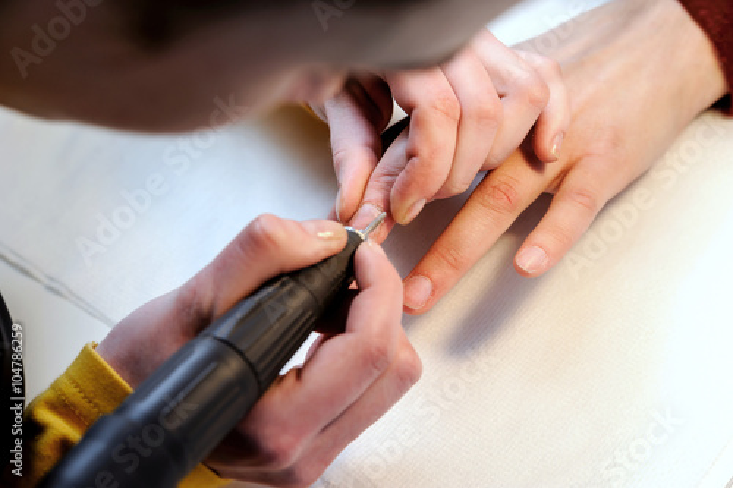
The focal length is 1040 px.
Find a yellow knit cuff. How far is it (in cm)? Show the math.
Location: (104, 397)
Endpoints: (68, 368), (222, 485)
Span in the image = √((222 - 68)² + (485 - 368)²) = 193 px
Actual span ≈ 8.0 cm
Distance = focal length × actual span / span in the image = 1040 × 8.0 / 193 = 43.1 cm
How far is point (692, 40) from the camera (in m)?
0.603
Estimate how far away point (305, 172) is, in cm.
57.2
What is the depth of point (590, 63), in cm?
59.4
